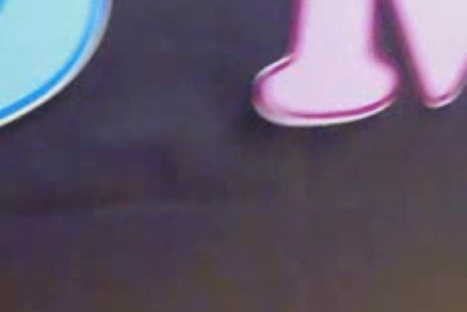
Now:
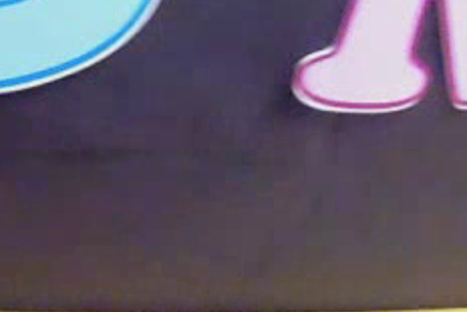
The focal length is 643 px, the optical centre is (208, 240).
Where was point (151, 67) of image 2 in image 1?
[109, 97]
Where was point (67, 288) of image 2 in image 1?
out of view
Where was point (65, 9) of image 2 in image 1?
[12, 43]
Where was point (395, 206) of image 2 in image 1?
[395, 227]
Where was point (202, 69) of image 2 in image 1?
[161, 95]
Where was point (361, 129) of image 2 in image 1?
[337, 142]
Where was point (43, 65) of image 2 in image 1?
out of view
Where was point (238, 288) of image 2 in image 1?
out of view
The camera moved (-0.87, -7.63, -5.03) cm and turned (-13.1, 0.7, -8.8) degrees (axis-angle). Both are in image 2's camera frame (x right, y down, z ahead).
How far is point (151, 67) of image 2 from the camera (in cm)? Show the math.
Match in image 1: (109, 97)
Lens distortion: too large to triangulate
Estimated depth ≈ 45.3 cm
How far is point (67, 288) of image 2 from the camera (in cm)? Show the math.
Match in image 1: out of view, so can't triangulate
Estimated depth ≈ 62.2 cm
